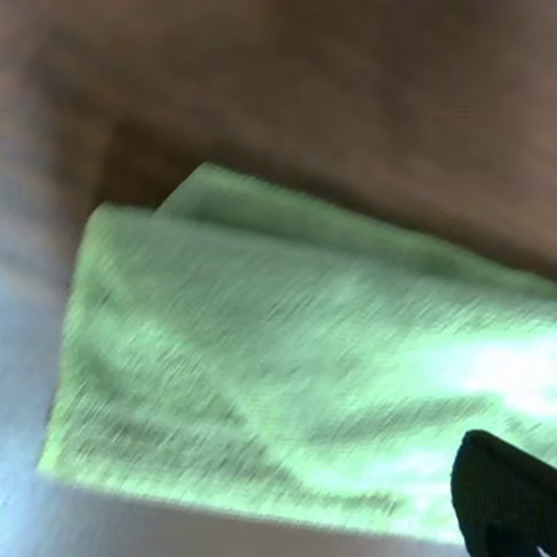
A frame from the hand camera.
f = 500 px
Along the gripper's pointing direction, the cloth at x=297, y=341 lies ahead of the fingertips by 69 mm.
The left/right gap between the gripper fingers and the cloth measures 28 mm right.
